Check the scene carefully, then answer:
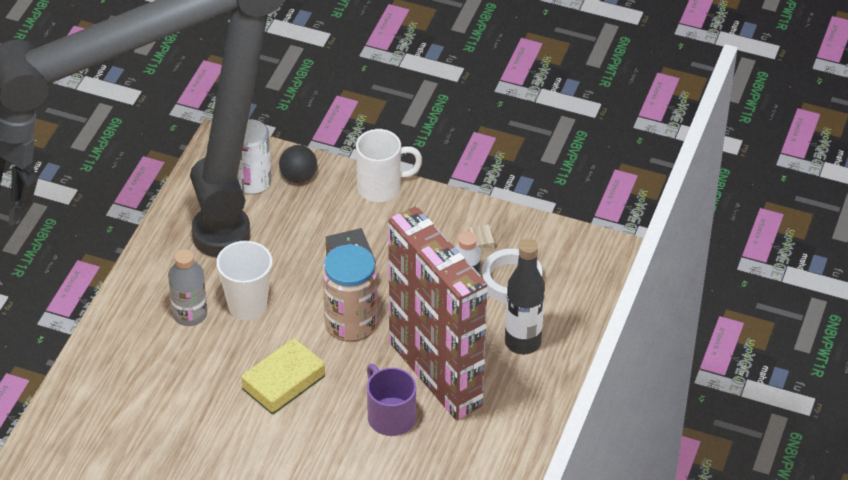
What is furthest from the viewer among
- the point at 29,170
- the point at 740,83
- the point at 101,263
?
the point at 740,83

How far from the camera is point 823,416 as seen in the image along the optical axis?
4740 millimetres

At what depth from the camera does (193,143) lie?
4.147m

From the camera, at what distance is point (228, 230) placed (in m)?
3.948

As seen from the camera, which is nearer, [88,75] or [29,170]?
[29,170]

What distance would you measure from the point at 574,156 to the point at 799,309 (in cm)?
63.2

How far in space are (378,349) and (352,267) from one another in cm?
16.0

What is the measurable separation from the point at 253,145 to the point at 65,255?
1.160 metres

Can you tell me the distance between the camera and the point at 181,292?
3.803 metres

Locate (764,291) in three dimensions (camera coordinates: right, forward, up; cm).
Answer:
(71.5, 496.3, -10.8)

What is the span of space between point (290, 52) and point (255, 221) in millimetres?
1479

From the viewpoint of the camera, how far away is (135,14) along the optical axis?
3.591 metres

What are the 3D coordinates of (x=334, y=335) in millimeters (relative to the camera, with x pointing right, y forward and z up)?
(-146, 3843, -155)

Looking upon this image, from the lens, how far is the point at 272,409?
3.731 meters

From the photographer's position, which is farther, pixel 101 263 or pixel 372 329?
pixel 101 263

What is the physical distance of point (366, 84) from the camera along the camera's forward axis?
5376mm

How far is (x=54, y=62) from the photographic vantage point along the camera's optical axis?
3592mm
